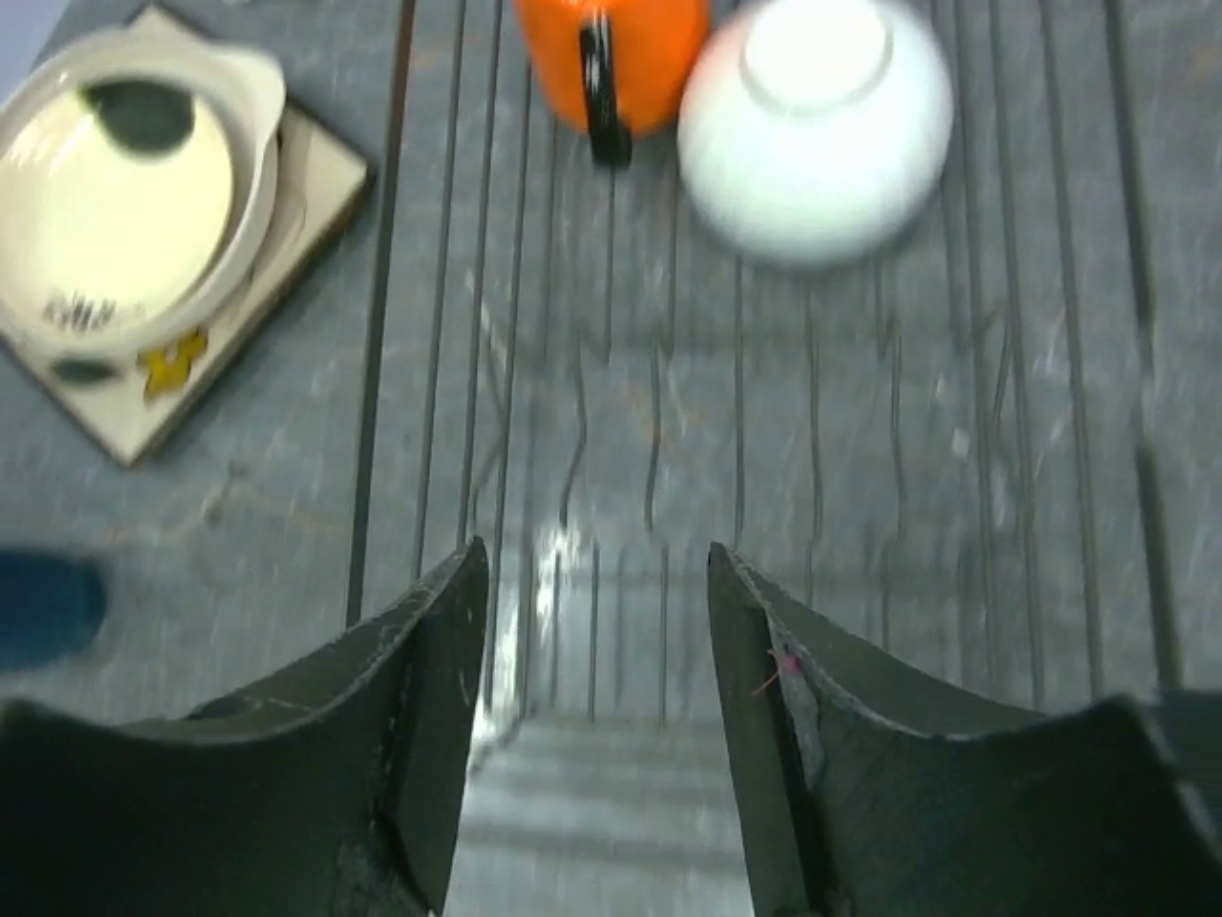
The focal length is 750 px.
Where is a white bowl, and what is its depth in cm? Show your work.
Pixel: (816, 115)
Edges: (678, 133), (949, 133)
Size in the image = 949 - 678 = 271 px
Real size ~ 11.1 cm
Depth = focal length * real size / size in the image = 750 * 11.1 / 271 = 30.7 cm
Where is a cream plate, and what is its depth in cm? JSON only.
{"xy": [117, 176], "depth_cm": 40.9}
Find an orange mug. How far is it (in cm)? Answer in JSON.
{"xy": [613, 62], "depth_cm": 29.6}
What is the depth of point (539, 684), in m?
0.34
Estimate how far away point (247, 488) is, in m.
0.39
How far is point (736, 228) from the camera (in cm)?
32.5
